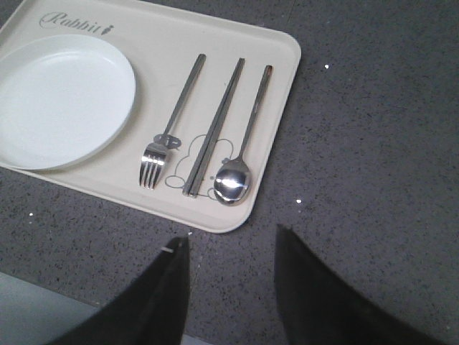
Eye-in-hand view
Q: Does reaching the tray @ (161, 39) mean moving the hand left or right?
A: Left
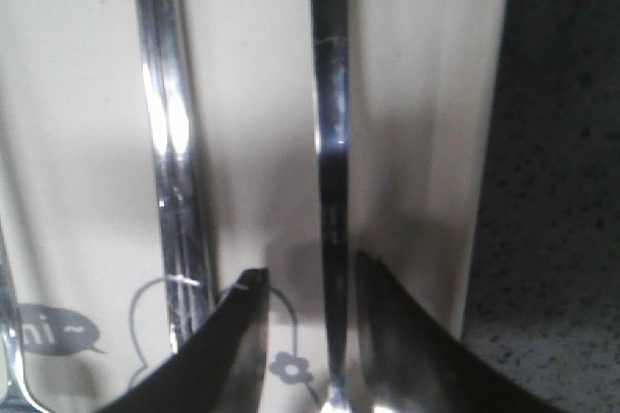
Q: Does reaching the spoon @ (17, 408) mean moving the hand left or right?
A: Left
